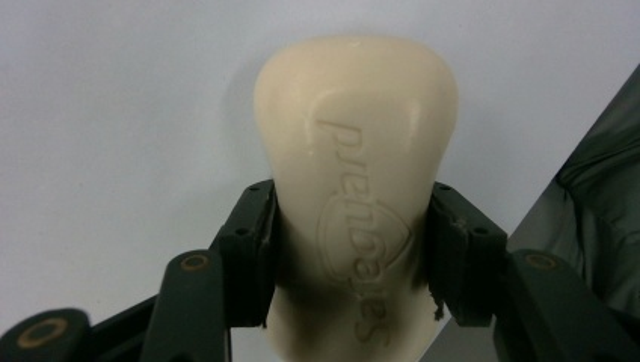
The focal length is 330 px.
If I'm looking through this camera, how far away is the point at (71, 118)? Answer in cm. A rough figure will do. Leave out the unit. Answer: 10
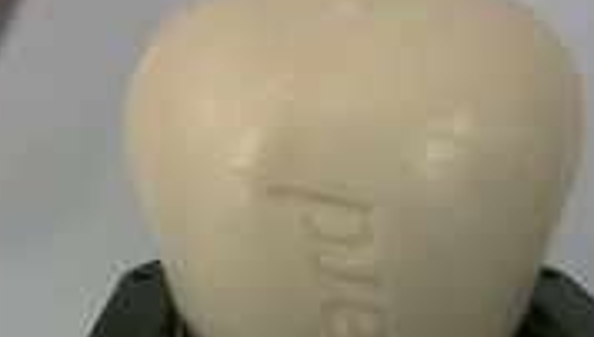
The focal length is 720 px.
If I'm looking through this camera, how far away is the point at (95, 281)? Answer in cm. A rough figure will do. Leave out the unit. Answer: 17
